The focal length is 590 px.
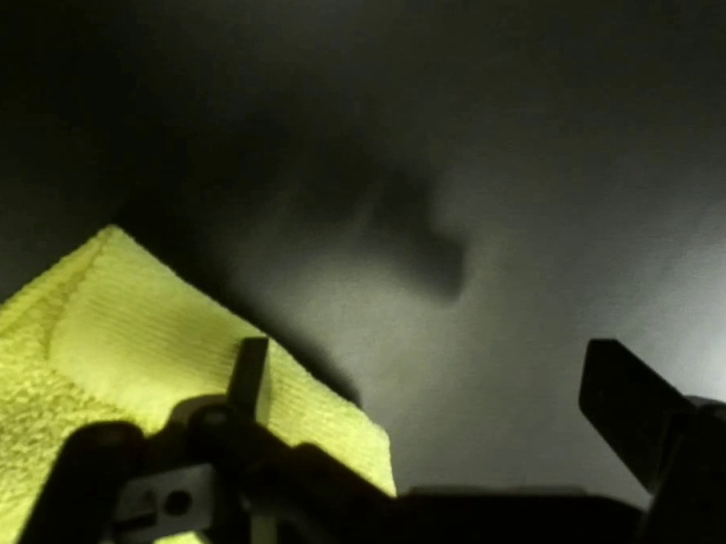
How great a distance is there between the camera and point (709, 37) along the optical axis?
20.0 cm

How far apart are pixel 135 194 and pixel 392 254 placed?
0.080m

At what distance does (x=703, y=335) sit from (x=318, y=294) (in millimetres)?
163

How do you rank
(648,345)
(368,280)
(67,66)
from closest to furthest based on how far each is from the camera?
1. (67,66)
2. (368,280)
3. (648,345)

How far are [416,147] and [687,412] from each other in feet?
0.324

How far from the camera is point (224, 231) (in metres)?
0.168

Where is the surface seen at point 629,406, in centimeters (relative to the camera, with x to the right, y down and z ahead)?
(6.2, 3.1, 14.2)

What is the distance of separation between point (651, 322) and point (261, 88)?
0.563 feet

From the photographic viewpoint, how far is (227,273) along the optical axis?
17.3cm

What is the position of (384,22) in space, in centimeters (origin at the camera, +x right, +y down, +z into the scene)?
(0.6, -6.9, 16.4)

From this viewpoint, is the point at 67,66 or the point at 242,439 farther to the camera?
the point at 67,66

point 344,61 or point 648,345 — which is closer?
point 344,61

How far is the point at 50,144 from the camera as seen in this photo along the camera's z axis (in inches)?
5.73

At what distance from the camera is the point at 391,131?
0.175 meters

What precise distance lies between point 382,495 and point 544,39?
0.489 feet

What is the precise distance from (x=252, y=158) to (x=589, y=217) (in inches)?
4.66

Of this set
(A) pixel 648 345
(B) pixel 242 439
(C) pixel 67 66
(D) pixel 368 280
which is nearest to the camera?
(B) pixel 242 439

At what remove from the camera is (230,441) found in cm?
10.5

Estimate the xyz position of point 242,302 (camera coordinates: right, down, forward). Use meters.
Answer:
(-0.037, 0.009, 0.177)

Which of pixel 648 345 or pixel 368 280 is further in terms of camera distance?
pixel 648 345

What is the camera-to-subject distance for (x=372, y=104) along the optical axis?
0.171m

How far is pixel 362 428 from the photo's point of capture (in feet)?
0.607

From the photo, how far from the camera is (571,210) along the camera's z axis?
0.206 m
